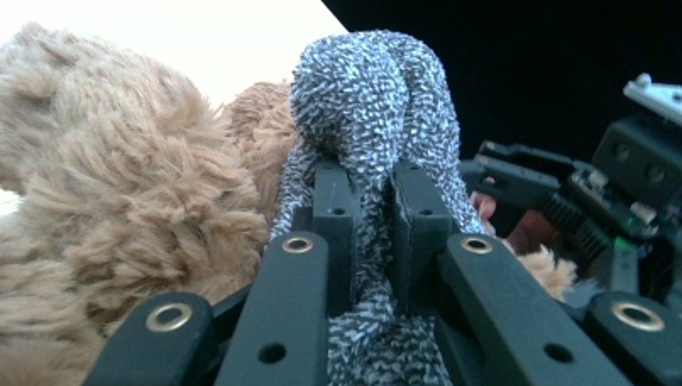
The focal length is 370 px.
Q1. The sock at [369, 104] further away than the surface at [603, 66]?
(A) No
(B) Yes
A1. (A) No

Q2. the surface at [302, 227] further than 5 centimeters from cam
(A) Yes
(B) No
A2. (A) Yes

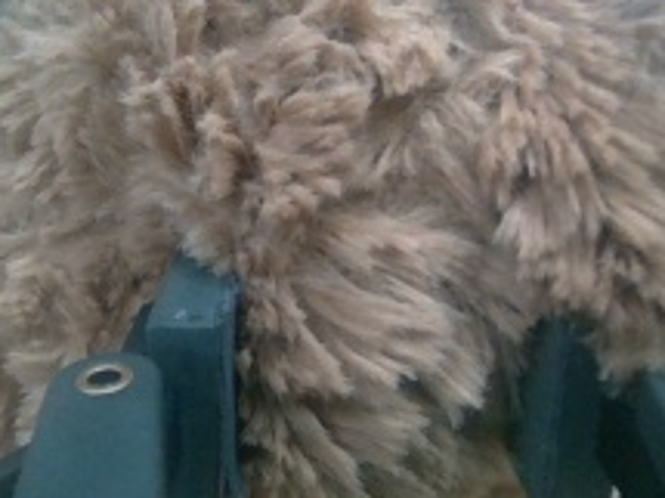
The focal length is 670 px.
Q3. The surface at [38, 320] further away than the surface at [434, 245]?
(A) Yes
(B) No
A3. (A) Yes

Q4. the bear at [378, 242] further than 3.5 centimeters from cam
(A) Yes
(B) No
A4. (A) Yes

